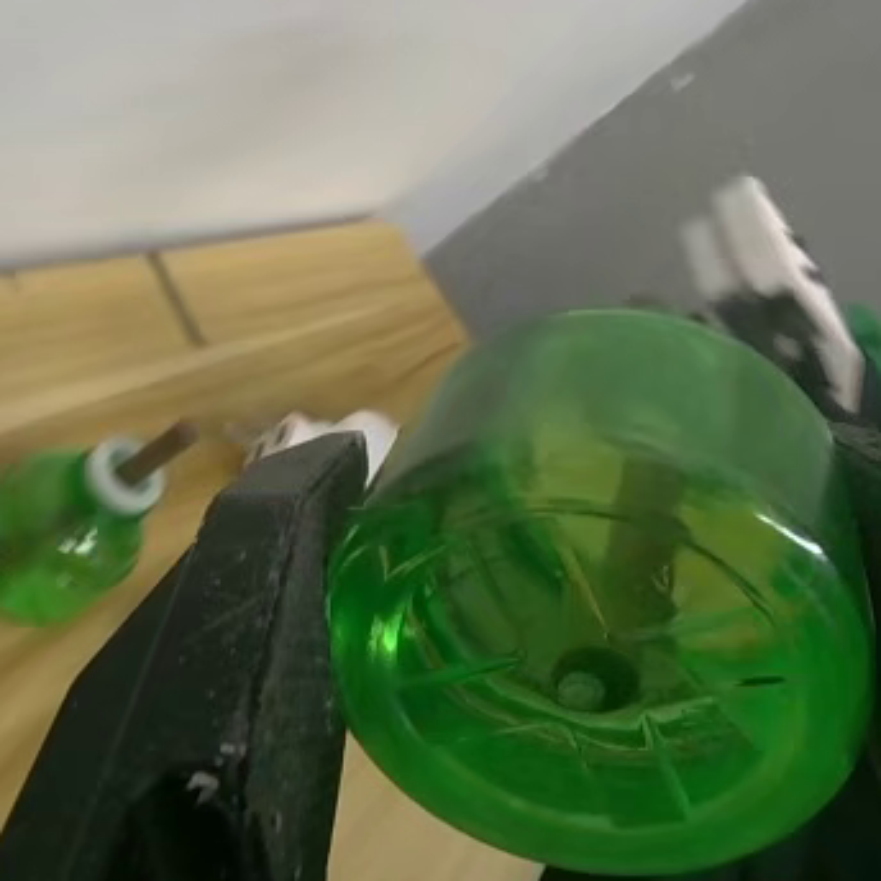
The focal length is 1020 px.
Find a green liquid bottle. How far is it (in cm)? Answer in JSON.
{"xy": [605, 590], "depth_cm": 7.7}
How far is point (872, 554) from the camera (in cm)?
8.2
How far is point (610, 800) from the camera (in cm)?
8.2
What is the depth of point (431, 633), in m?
0.081
